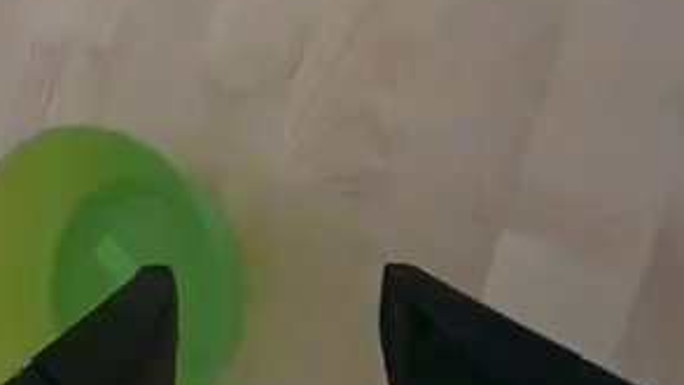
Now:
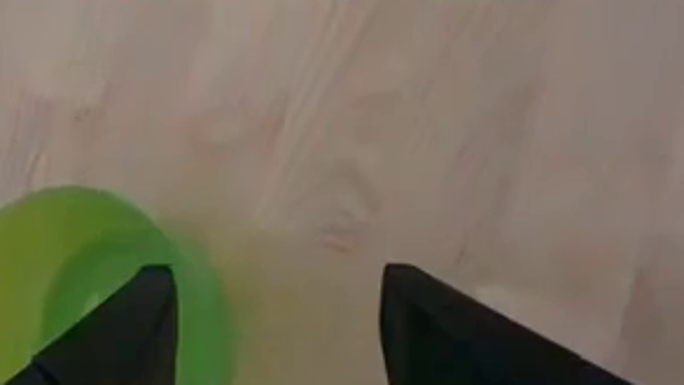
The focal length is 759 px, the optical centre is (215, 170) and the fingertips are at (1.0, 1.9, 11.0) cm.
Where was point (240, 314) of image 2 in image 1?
[251, 260]
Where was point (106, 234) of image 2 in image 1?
[119, 175]
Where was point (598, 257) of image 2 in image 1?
[614, 211]
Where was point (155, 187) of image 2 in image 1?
[169, 129]
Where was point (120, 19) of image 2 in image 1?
out of view
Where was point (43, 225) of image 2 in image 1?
[56, 165]
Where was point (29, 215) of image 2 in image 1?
[42, 155]
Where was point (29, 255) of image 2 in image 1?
[41, 196]
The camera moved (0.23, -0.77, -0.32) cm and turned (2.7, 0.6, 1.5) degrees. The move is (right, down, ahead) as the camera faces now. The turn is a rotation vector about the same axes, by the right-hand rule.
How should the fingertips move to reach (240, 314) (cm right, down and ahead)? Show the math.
In image 1: (251, 260)
Lens distortion: small
With the camera's turn undone = (251, 260) rotated by (-2.7, -0.6, -1.5) degrees = (246, 296)
Shift in y = 296 - 314 = -18 px
Pixels from centre = 296 - 170 = 126 px
Depth = (focal length * move down - pixels from centre * move ahead) / shift = (759 * (-0.77) - 126 * (-0.32)) / (-18) = (-584.43 - (-40.32)) / (-18) = -544.11 / (-18) = 30.2 cm
Right of the camera = (x - centre x) * depth / focal length = (240 - 215) * 30.2 / 759 = 1.0 cm
Down from the camera = (y - centre y) * depth / focal length = (314 - 170) * 30.2 / 759 = 5.7 cm
From the fingertips = (right, down, depth) - fingertips = (1.0, 5.7, 30.2) - (1.0, 1.9, 11.0) = (0.0, 3.8, 19.2) cm
Would the fingertips close on that exact spot? no
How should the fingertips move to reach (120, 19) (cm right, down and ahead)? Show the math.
In image 1: out of view, so can't triangulate
Depth: about 33.7 cm
Right of the camera = (x - centre x) * depth / focal length = (120 - 215) * 33.7 / 759 = -4.2 cm
Down from the camera = (y - centre y) * depth / focal length = (19 - 170) * 33.7 / 759 = -6.7 cm
From the fingertips = (right, down, depth) - fingertips = (-4.2, -6.7, 33.7) - (1.0, 1.9, 11.0) = (-5.2, -8.6, 22.7) cm
Would the fingertips close on that exact spot? no
